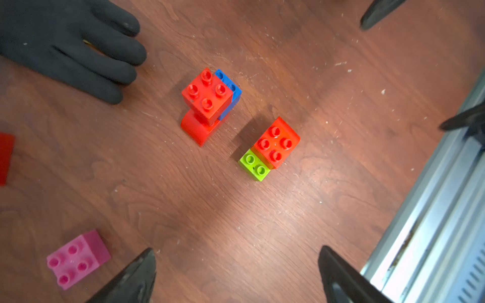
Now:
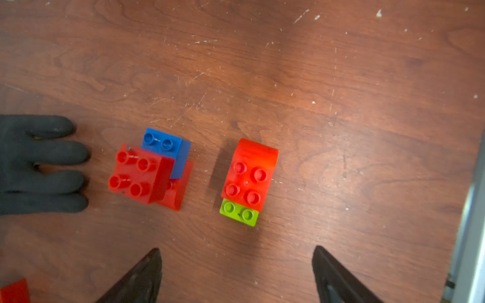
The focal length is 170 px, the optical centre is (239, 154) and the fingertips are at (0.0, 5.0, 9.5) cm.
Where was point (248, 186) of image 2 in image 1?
[275, 148]
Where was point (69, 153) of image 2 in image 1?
[134, 50]
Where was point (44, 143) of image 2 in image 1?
[108, 28]
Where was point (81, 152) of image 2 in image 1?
[143, 56]
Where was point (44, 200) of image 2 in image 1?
[88, 75]
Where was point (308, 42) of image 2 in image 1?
[338, 82]
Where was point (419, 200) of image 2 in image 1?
[363, 216]
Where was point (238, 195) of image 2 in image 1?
[267, 149]
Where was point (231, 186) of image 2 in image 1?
[265, 141]
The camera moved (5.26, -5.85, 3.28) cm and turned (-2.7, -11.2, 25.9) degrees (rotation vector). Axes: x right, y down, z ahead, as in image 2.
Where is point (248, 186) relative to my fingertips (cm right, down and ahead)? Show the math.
Same point in image 1: (275, 148)
Lens distortion: small
Corrected for the turn = (275, 148) rotated by (2.7, 11.2, -25.9) degrees = (302, 116)
Parallax in y = 116 - 186 = -70 px
Pixels from centre = 116 - 154 = -38 px
Depth = (focal length * move down - pixels from centre * move ahead) / parallax = (170 * (-5.85) - (-38) * 3.28) / (-70) = (-994.5 - (-124.64)) / (-70) = -869.86 / (-70) = 12.4 cm
Right of the camera = (x - centre x) * depth / focal length = (248 - 239) * 12.4 / 170 = 0.7 cm
Down from the camera = (y - centre y) * depth / focal length = (186 - 154) * 12.4 / 170 = 2.3 cm
Offset = (right, down, depth) - fingertips = (0.7, 2.3, 12.4) - (0.0, 5.0, 9.5) = (0.7, -2.7, 2.9) cm
Between the fingers? no
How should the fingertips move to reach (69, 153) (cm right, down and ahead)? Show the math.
Same point in image 1: (134, 50)
Lens distortion: small
Corrected for the turn = (134, 50) rotated by (2.7, 11.2, -25.9) degrees = (141, 96)
Parallax in x = 141 - 69 = 72 px
Pixels from centre = 141 - 239 = -98 px
Depth = (focal length * move right - pixels from centre * move ahead) / parallax = (170 * 5.26 - (-98) * 3.28) / 72 = (894.2 - (-321.44)) / 72 = 1215.64 / 72 = 16.9 cm
Right of the camera = (x - centre x) * depth / focal length = (69 - 239) * 16.9 / 170 = -16.9 cm
Down from the camera = (y - centre y) * depth / focal length = (153 - 154) * 16.9 / 170 = -0.1 cm
Offset = (right, down, depth) - fingertips = (-16.9, -0.1, 16.9) - (0.0, 5.0, 9.5) = (-16.9, -5.1, 7.4) cm
Between the fingers? no
